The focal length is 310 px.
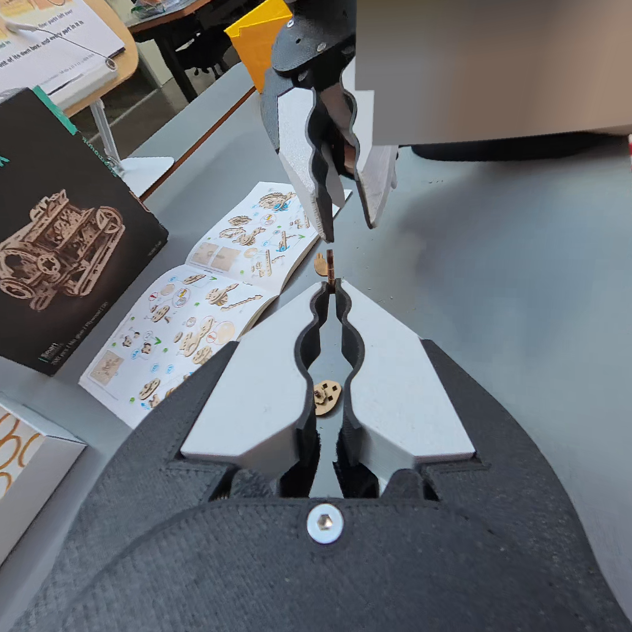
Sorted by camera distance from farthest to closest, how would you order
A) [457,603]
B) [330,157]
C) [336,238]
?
[336,238] → [330,157] → [457,603]

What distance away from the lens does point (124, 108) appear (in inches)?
158.40

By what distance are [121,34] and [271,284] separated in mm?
447

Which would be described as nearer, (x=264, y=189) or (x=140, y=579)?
(x=140, y=579)

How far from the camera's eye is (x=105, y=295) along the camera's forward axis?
1.132ft

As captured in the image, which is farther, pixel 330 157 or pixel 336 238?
pixel 336 238

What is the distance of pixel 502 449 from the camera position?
6.3 cm

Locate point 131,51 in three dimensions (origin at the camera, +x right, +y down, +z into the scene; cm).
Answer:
(-25.9, -37.5, 44.2)

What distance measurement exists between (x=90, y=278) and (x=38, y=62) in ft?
0.912

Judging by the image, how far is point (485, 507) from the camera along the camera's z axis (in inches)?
2.15

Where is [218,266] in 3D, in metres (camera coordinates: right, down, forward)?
(-0.101, -0.053, 0.329)

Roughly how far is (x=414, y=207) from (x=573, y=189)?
0.133 m

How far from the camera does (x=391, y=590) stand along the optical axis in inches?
1.71

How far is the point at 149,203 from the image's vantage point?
471 mm

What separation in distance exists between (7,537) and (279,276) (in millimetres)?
264

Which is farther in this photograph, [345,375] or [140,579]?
[345,375]

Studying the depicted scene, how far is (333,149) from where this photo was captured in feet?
0.701

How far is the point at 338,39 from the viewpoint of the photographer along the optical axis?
16.7cm

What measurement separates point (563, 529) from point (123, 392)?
1.006 feet

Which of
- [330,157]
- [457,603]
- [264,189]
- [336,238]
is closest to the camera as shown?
[457,603]

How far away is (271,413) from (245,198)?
0.375m

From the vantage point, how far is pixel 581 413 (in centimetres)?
16.3

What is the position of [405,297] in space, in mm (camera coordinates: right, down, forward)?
(72, -16, 241)
